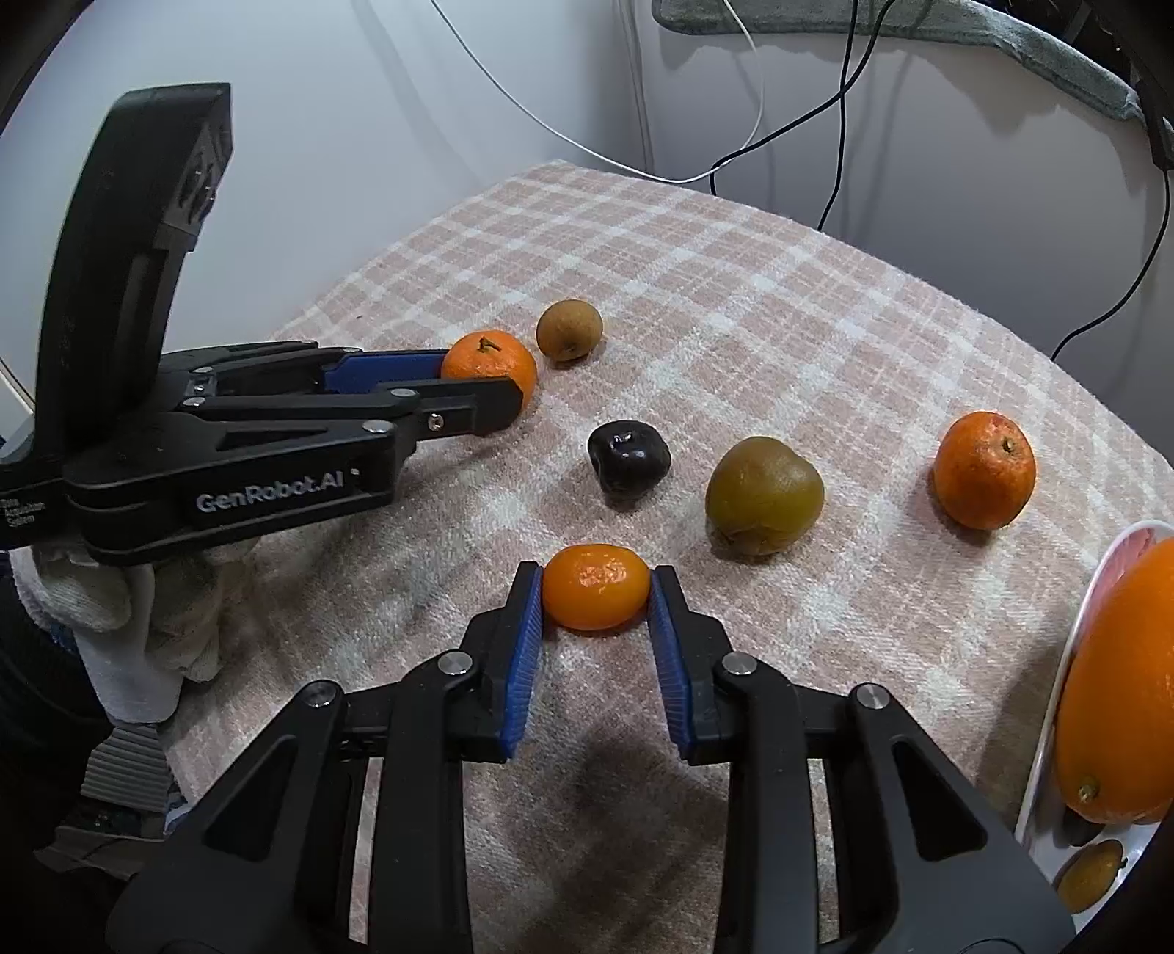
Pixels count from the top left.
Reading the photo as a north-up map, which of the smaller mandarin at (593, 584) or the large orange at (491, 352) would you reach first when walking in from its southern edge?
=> the smaller mandarin
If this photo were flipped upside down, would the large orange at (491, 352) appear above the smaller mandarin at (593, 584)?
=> no
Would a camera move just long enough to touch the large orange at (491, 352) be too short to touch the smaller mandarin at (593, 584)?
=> no
